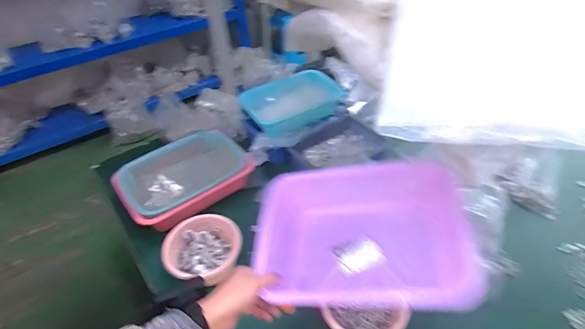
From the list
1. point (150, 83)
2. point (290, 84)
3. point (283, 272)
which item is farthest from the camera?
point (150, 83)

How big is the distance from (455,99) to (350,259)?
31.5 centimetres

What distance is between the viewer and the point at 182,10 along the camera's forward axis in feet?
6.322

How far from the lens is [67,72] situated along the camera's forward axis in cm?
184.4

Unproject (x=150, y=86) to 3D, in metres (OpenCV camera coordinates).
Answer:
(-0.894, -0.495, 2.153)

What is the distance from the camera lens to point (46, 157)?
1955 mm

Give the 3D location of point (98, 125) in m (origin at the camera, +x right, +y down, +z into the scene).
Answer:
(-1.143, -0.231, 2.005)

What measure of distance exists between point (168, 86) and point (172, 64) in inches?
5.96

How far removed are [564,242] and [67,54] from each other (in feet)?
7.095

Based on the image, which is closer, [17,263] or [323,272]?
[323,272]

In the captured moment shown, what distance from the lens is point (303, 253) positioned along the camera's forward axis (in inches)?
23.15

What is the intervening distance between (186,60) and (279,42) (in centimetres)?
62.1

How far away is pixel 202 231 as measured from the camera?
734 mm

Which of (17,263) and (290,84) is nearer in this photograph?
(290,84)

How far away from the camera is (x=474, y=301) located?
15.91 inches

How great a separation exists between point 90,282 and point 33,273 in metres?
0.253

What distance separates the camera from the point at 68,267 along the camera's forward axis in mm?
1675

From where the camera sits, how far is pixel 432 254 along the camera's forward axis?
0.582 metres

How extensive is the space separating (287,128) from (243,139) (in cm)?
15.6

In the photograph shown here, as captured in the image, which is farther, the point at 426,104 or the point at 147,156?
the point at 147,156

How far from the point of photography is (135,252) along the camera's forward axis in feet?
5.854

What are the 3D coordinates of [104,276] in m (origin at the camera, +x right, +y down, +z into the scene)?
(-0.945, 0.560, 1.713)

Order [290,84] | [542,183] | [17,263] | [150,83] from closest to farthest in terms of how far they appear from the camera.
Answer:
[542,183] → [290,84] → [17,263] → [150,83]
